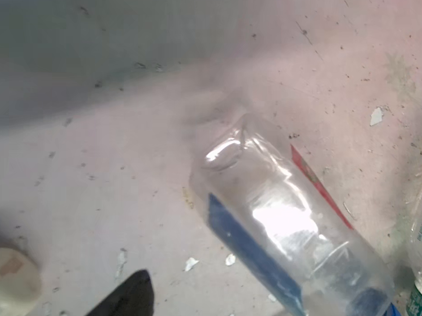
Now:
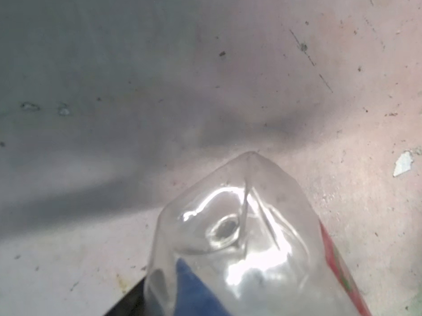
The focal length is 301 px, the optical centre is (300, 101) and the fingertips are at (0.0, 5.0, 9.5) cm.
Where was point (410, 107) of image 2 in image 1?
[377, 75]
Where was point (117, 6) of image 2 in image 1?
[193, 5]
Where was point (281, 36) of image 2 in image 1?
[290, 24]
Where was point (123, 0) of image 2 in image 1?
[197, 1]
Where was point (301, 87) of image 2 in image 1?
[303, 59]
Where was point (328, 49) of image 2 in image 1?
[320, 33]
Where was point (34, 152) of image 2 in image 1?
[139, 95]
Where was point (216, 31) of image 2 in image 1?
[250, 21]
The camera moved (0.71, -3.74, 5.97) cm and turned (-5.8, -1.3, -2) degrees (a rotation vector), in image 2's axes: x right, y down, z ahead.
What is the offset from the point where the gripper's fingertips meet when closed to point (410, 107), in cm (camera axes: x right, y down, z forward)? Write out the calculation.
In image 1: (377, 75)
Lens distortion: small
Corrected for the turn = (377, 75) rotated by (5.8, 1.3, 2) degrees = (387, 47)
Shift in y = 47 − 107 = -60 px
Pixels from centre = 47 − 101 = -54 px
Depth = (focal length × move down − pixels from centre × move ahead) ÷ shift = (301 × (-3.74) − (-54) × 5.97) ÷ (-60) = (-1125.74 − (-322.38)) ÷ (-60) = -803.36 ÷ (-60) = 13.4 cm
Right of the camera = (x − centre x) × depth ÷ focal length = (410 − 300) × 13.4 ÷ 301 = 4.9 cm
Down from the camera = (y − centre y) × depth ÷ focal length = (107 − 101) × 13.4 ÷ 301 = 0.3 cm
Offset = (right, down, depth) − fingertips = (4.9, 0.3, 13.4) − (0.0, 5.0, 9.5) = (4.9, -4.7, 3.9) cm
Is that point where the fingertips would close? no
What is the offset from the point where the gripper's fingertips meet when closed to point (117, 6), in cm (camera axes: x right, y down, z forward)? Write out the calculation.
In image 1: (193, 5)
Lens distortion: small
Corrected for the turn = (193, 5) rotated by (5.8, 1.3, 2) degrees = (201, -33)
Shift in x = 201 − 117 = 84 px
Pixels from centre = 201 − 300 = -99 px
Depth = (focal length × move right − pixels from centre × move ahead) ÷ shift = (301 × 0.71 − (-99) × 5.97) ÷ 84 = (213.71 − (-591.03)) ÷ 84 = 804.74 ÷ 84 = 9.6 cm
Right of the camera ≈ -5.8 cm
Down from the camera ≈ -2.8 cm
Offset = (right, down, depth) − fingertips = (-5.8, -2.8, 9.6) − (0.0, 5.0, 9.5) = (-5.8, -7.8, 0.1) cm
Is that point where the fingertips would close? no
